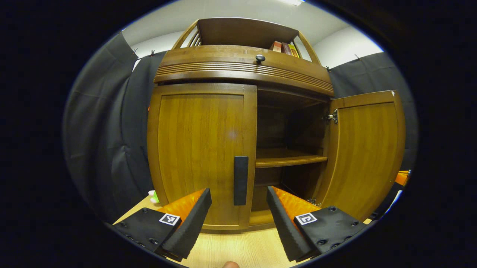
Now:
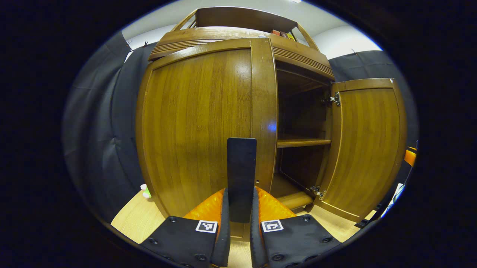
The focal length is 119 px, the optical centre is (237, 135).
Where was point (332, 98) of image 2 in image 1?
[330, 116]
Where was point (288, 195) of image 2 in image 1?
hidden
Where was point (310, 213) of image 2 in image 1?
hidden
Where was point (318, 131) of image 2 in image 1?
[317, 147]
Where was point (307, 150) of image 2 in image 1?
[306, 165]
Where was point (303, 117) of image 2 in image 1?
[303, 132]
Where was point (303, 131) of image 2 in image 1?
[303, 146]
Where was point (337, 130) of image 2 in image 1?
[334, 148]
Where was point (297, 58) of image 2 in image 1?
[295, 78]
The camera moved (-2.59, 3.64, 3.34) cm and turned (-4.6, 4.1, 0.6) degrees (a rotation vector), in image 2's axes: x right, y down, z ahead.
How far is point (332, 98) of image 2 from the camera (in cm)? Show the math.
Match in image 1: (330, 116)
Lens distortion: too large to triangulate
Depth by eye ≈ 28.0 cm
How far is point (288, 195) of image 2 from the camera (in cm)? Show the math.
Match in image 1: hidden, so can't triangulate
Depth by eye ≈ 41.4 cm
